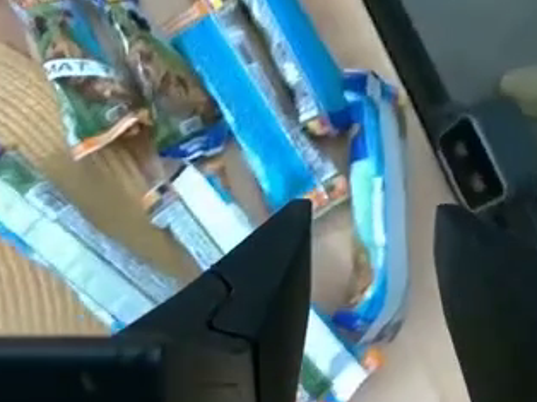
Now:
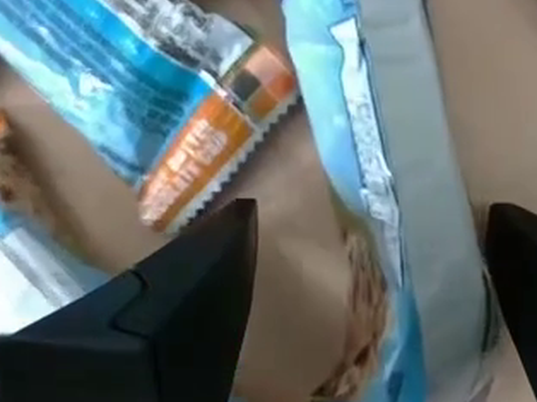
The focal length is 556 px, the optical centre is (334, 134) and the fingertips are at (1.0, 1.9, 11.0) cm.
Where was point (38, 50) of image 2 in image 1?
[257, 150]
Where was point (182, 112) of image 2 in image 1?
[302, 190]
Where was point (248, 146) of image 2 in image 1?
[324, 210]
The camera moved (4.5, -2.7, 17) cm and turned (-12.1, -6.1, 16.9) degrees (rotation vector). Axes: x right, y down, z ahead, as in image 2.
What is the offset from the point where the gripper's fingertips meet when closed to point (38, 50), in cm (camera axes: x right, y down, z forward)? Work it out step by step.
In image 1: (257, 150)
Lens distortion: small
Corrected for the turn = (257, 150) rotated by (12.1, 6.1, -16.9) degrees = (306, 47)
Parallax in x = 306 − 38 = 268 px
Pixels from centre = 306 − 334 = -28 px
Depth = (focal length × move right − pixels from centre × move ahead) / parallax = (556 × 4.5 − (-28) × 17) / 268 = (2502 − (-476)) / 268 = 2978 / 268 = 11.1 cm
Right of the camera = (x − centre x) × depth / focal length = (38 − 334) × 11.1 / 556 = -5.9 cm
Down from the camera = (y − centre y) × depth / focal length = (50 − 134) × 11.1 / 556 = -1.7 cm
Offset = (right, down, depth) − fingertips = (-5.9, -1.7, 11.1) − (1.0, 1.9, 11.0) = (-6.9, -3.6, 0.1) cm
Would the fingertips close on that exact spot? no
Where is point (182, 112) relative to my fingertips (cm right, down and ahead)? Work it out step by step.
In image 1: (302, 190)
Lens distortion: small
Corrected for the turn = (302, 190) rotated by (12.1, 6.1, -16.9) degrees = (361, 72)
Parallax in x = 361 − 182 = 179 px
Pixels from centre = 361 − 334 = 27 px
Depth = (focal length × move right − pixels from centre × move ahead) / parallax = (556 × 4.5 − 27 × 17) / 179 = (2502 − 459) / 179 = 2043 / 179 = 11.4 cm
Right of the camera = (x − centre x) × depth / focal length = (182 − 334) × 11.4 / 556 = -3.1 cm
Down from the camera = (y − centre y) × depth / focal length = (112 − 134) × 11.4 / 556 = -0.5 cm
Offset = (right, down, depth) − fingertips = (-3.1, -0.5, 11.4) − (1.0, 1.9, 11.0) = (-4.1, -2.4, 0.4) cm
Would the fingertips close on that exact spot? no
